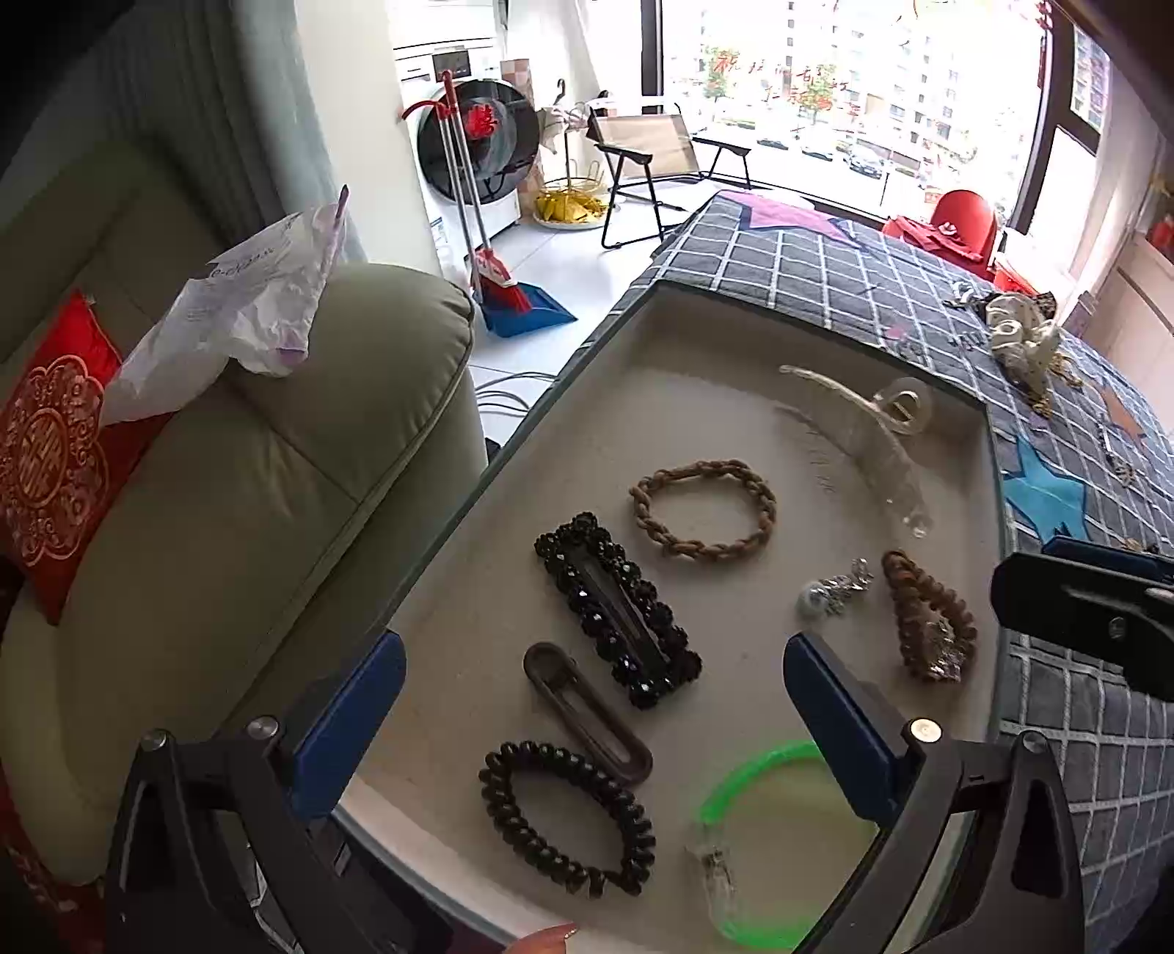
Query: Toward the beige tray seen at (679, 382) in the image: is the black beaded hair clip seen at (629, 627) moved up or down?
Result: Up
Query: Is the black beaded hair clip thinner than 14 mm in width?
Result: No
Query: Suppose the beige tray seen at (679, 382) doesn't move. Would the black beaded hair clip have to travel farther from the camera or closer to the camera to reach it?
Result: Farther
